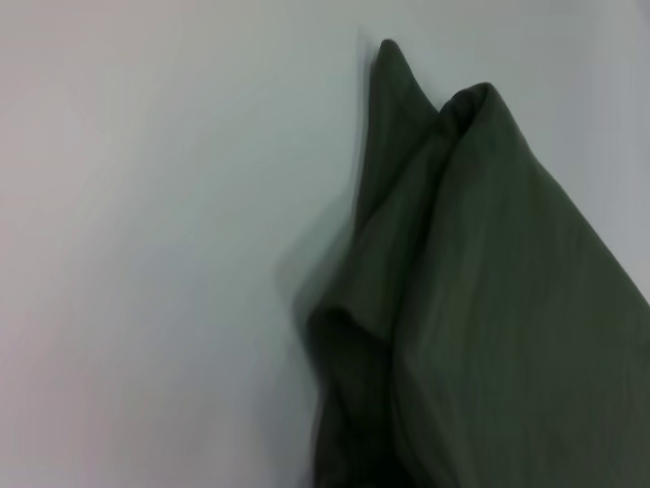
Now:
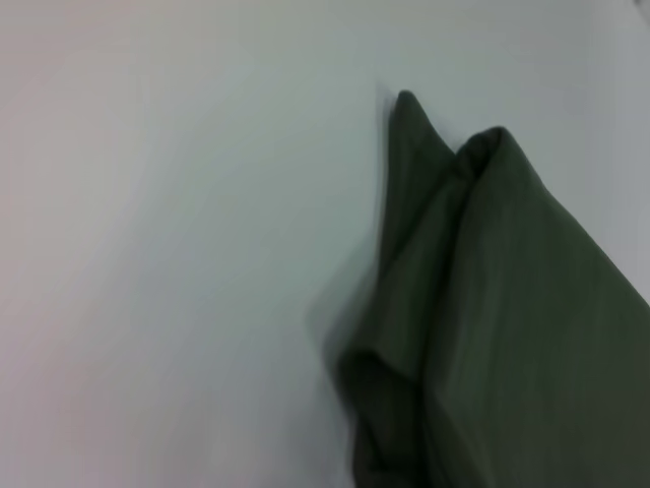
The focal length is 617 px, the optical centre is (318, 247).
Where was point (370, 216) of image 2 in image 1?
[347, 171]
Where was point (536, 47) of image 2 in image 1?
[525, 8]
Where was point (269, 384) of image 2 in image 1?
[232, 344]
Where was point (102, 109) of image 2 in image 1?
[48, 36]
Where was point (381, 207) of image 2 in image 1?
[359, 164]
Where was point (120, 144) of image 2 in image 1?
[68, 76]
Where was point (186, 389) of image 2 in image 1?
[139, 347]
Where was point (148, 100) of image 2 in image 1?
[102, 30]
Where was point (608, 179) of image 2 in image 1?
[593, 148]
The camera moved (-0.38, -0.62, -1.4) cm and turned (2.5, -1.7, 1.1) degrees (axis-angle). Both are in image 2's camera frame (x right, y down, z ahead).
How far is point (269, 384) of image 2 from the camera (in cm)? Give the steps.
In image 1: (232, 344)
Lens distortion: small
With the camera's turn undone = (232, 344) rotated by (-2.5, 1.7, -1.1) degrees = (252, 373)
Disparity in x = 252 - 269 = -17 px
Pixels from centre = 252 - 318 = -66 px
Depth = (focal length * move right - pixels from centre * move ahead) / disparity = (617 * (-0.38) - (-66) * (-1.4)) / (-17) = (-234.46 - 92.4) / (-17) = -326.86 / (-17) = 19.2 cm
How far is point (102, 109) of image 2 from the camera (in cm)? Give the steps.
In image 1: (48, 36)
Lens distortion: small
With the camera's turn undone = (48, 36) rotated by (-2.5, 1.7, -1.1) degrees = (69, 73)
Disparity in y = 73 - 109 = -36 px
Pixels from centre = 73 - 247 = -174 px
Depth = (focal length * move down - pixels from centre * move ahead) / disparity = (617 * (-0.62) - (-174) * (-1.4)) / (-36) = (-382.54 - 243.6) / (-36) = -626.14 / (-36) = 17.4 cm
